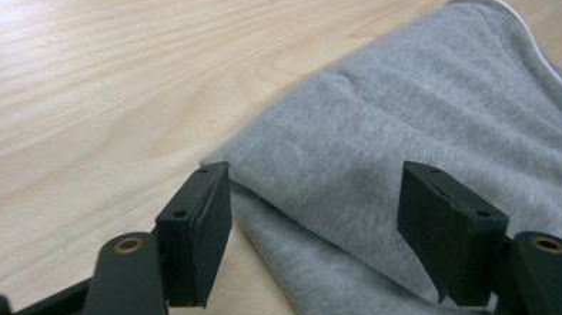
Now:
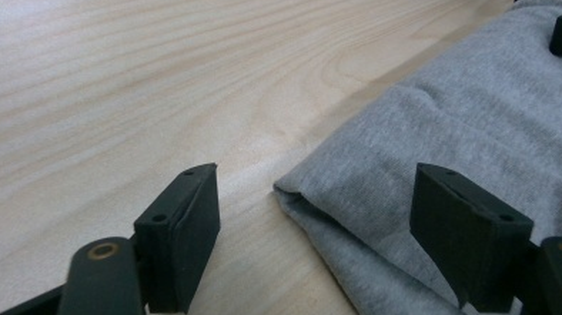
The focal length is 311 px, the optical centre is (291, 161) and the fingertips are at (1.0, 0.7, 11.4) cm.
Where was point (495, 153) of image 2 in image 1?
[396, 127]
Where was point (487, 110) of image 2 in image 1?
[402, 92]
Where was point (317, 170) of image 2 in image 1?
[231, 147]
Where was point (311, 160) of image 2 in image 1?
[228, 139]
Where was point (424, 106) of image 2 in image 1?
[338, 89]
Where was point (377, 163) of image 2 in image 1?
[286, 137]
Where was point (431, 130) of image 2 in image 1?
[340, 109]
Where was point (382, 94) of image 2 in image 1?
[304, 80]
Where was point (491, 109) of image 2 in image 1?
[406, 91]
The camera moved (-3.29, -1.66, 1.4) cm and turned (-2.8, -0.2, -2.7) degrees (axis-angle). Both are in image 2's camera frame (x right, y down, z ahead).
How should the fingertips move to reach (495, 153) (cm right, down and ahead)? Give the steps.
In image 1: (396, 127)
Lens distortion: small
With the camera's turn undone = (396, 127) rotated by (2.8, 0.2, 2.7) degrees = (400, 117)
Disparity in x = 400 - 495 = -95 px
Pixels from centre = 400 - 291 = 109 px
Depth = (focal length × move right - pixels from centre × move ahead) / disparity = (311 × (-3.29) - 109 × 1.4) / (-95) = (-1023.19 - 152.6) / (-95) = -1175.79 / (-95) = 12.4 cm
Right of the camera = (x - centre x) × depth / focal length = (495 - 291) × 12.4 / 311 = 8.1 cm
Down from the camera = (y - centre y) × depth / focal length = (153 - 161) × 12.4 / 311 = -0.3 cm
From the fingertips = (right, down, depth) - fingertips = (8.1, -0.3, 12.4) - (1.0, 0.7, 11.4) = (7.1, -1.0, 1.0) cm
If I closed now, would that point be between the fingertips? no
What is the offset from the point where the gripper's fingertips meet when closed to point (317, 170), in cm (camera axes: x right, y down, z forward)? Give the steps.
In image 1: (231, 147)
Lens distortion: small
With the camera's turn undone = (231, 147) rotated by (2.8, 0.2, 2.7) degrees = (233, 129)
Disparity in x = 233 - 317 = -84 px
Pixels from centre = 233 - 291 = -58 px
Depth = (focal length × move right - pixels from centre × move ahead) / disparity = (311 × (-3.29) - (-58) × 1.4) / (-84) = (-1023.19 - (-81.2)) / (-84) = -941.99 / (-84) = 11.2 cm
Right of the camera = (x - centre x) × depth / focal length = (317 - 291) × 11.2 / 311 = 0.9 cm
Down from the camera = (y - centre y) × depth / focal length = (170 - 161) × 11.2 / 311 = 0.3 cm
From the fingertips = (right, down, depth) - fingertips = (0.9, 0.3, 11.2) - (1.0, 0.7, 11.4) = (-0.1, -0.4, -0.2) cm
If I closed now, would that point be between the fingertips? yes
